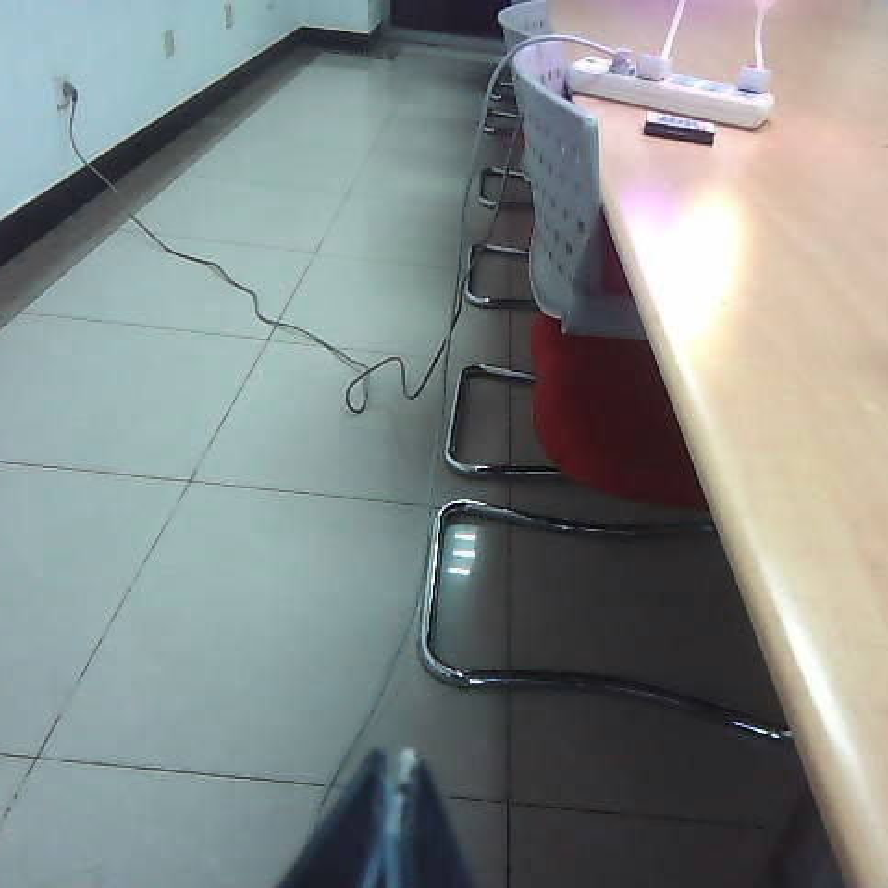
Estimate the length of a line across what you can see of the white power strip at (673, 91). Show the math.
Physical span ~ 27.8 cm
Endpoints: (568, 70), (769, 112)
Span in pixels = sqrt((769 - 568)**2 + (112 - 70)**2) = 205 px
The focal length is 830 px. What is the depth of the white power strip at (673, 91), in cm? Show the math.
Depth = focal length * physical span / span in pixels = 830 * 27.8 / 205 = 112.6 cm
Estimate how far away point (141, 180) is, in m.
3.03
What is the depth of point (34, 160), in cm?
243.8
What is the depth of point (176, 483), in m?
1.59
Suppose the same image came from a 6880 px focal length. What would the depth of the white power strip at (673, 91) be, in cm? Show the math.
Depth = focal length * physical span / span in pixels = 6880 * 27.8 / 205 = 933.0 cm
